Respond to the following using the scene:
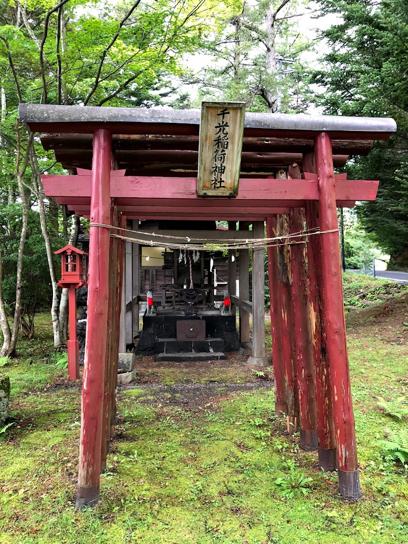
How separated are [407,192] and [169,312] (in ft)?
24.7

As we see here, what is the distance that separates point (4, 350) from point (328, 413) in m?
8.19

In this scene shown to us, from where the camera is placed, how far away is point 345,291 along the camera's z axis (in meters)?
18.4

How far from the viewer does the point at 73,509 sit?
10.8 feet

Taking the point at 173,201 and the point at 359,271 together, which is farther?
the point at 359,271

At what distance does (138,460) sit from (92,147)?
378cm

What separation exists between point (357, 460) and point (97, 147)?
14.6ft

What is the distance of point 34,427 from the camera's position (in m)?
5.07

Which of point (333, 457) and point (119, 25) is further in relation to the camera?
point (119, 25)

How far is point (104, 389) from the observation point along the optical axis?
390 centimetres

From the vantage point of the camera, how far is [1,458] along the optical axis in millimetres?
4215

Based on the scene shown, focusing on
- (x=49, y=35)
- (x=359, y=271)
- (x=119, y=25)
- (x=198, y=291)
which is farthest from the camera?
(x=359, y=271)

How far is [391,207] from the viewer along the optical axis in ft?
32.8

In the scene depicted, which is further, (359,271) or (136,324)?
(359,271)

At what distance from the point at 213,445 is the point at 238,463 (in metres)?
0.55

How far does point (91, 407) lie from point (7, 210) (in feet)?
30.5

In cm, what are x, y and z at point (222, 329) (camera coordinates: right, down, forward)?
(57, 181, 1100)

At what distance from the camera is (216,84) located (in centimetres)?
1683

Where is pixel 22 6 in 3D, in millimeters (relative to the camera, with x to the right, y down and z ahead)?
(-4874, -7123, 9312)

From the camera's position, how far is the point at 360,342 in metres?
9.88

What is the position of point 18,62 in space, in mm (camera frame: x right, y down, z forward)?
(-4707, -5309, 8820)

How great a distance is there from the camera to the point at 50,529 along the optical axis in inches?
120

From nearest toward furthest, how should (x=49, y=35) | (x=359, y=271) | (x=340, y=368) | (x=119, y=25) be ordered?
(x=340, y=368) < (x=119, y=25) < (x=49, y=35) < (x=359, y=271)
